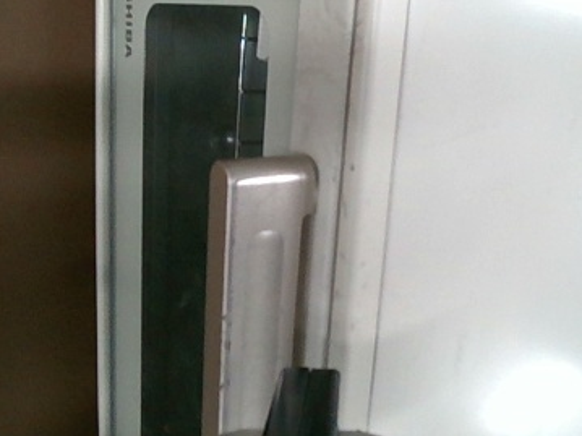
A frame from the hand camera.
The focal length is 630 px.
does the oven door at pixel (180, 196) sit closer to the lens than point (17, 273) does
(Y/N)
Y.

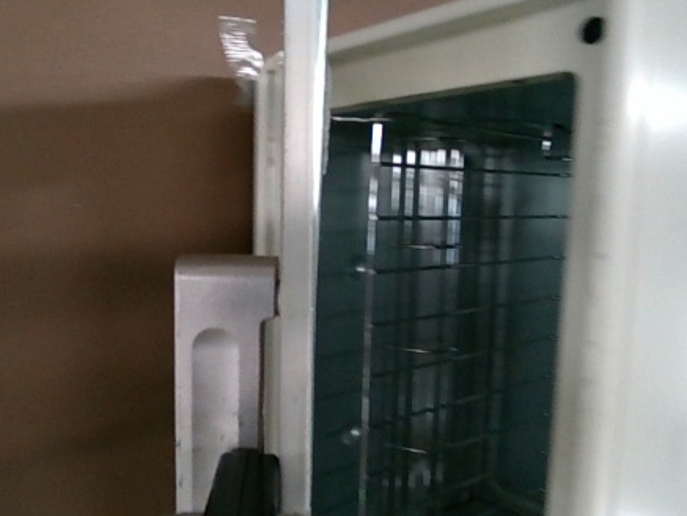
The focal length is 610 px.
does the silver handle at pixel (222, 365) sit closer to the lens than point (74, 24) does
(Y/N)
Y.

